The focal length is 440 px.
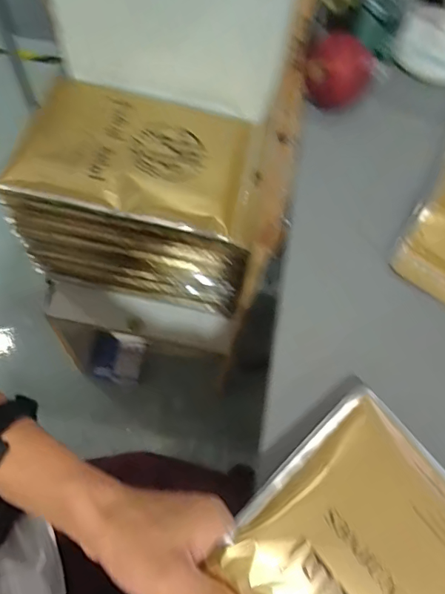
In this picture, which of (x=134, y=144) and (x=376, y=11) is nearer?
(x=376, y=11)

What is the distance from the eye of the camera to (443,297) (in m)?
0.438

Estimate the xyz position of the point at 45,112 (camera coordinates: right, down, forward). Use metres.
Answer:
(-0.257, -0.268, 0.639)

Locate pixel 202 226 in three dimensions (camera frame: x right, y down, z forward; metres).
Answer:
(-0.028, -0.098, 0.614)

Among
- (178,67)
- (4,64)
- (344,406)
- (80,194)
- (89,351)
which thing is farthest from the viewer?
(4,64)

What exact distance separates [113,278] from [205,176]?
0.255 metres

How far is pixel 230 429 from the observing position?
3.179 ft

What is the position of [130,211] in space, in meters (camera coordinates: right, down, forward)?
(-0.126, -0.117, 0.607)

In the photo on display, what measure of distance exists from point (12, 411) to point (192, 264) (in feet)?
1.280

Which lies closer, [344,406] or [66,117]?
[344,406]

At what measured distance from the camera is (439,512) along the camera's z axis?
32.6 cm

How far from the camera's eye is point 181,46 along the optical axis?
2.197 feet

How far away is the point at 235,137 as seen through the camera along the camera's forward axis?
686 millimetres

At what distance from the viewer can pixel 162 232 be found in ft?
2.067

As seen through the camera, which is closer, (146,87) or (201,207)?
(201,207)

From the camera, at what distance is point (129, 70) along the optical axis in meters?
0.691

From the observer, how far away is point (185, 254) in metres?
0.666

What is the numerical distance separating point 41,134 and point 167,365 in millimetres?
587

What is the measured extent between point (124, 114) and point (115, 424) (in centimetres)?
69.8

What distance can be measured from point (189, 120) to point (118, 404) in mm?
676

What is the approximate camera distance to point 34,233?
26.85 inches

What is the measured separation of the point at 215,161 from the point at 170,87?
168 mm

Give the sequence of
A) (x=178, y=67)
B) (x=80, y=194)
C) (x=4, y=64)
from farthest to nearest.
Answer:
(x=4, y=64), (x=178, y=67), (x=80, y=194)
